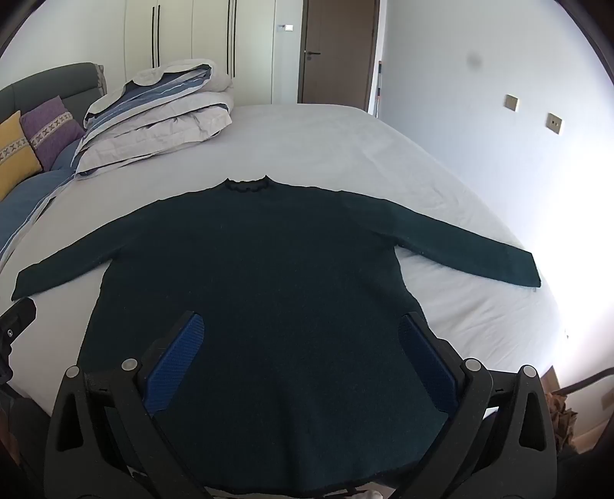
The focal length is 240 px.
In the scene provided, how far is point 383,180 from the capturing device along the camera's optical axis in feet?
1.977

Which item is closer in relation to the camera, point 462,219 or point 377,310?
point 377,310

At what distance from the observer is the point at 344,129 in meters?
0.927

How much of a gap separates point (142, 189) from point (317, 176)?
0.488 metres

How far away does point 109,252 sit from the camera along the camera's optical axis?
1.162ft

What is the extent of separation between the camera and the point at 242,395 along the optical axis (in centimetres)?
22.5

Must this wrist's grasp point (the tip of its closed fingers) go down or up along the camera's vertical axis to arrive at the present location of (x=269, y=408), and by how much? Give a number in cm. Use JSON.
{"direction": "down", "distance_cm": 13.2}

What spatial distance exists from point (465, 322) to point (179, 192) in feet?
2.181

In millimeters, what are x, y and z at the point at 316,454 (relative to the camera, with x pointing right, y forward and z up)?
(15, 179, -207)

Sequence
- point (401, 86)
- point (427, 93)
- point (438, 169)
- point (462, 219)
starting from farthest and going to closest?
point (401, 86) > point (427, 93) > point (438, 169) > point (462, 219)

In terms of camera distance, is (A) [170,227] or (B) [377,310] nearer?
(B) [377,310]

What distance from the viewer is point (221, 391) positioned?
0.736 feet

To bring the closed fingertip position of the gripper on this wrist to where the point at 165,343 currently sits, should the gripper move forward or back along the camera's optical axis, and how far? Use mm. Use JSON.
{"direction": "back", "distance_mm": 51}

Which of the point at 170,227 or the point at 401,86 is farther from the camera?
the point at 401,86

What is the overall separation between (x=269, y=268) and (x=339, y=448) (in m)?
0.264

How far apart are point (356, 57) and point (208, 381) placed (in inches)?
123.55

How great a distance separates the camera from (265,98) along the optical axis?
2097 millimetres

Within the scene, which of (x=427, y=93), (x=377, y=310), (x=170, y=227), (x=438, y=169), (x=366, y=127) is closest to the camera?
(x=377, y=310)

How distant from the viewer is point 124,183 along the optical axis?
1.890ft

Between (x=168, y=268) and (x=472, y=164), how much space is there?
1.693 meters

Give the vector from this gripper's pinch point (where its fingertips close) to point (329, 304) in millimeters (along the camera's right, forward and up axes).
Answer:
(38, 190, -36)

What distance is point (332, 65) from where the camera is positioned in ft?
7.076

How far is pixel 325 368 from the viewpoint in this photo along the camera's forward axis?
0.834 ft

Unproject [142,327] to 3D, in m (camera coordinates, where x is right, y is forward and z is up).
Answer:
(-0.221, 0.267, -0.104)

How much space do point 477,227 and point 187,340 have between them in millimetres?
643

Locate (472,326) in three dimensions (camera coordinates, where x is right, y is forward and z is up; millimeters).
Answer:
(281, 305, -121)

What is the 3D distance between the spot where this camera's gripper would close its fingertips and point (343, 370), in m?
0.168
